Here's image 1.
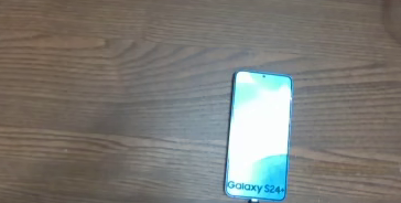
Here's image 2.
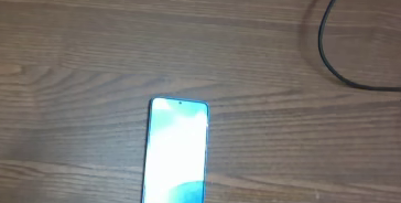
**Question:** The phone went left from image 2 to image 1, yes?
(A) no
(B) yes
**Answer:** A

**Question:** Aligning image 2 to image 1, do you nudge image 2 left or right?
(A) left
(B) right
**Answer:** B

